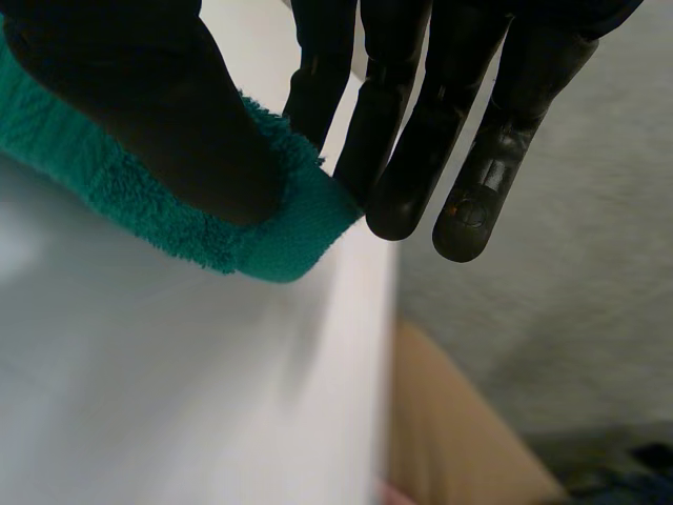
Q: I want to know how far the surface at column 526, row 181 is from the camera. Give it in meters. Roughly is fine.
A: About 0.63 m.
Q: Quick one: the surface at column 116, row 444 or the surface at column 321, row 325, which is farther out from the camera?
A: It's the surface at column 321, row 325.
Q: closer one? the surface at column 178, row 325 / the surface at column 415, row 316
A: Looks like the surface at column 178, row 325.
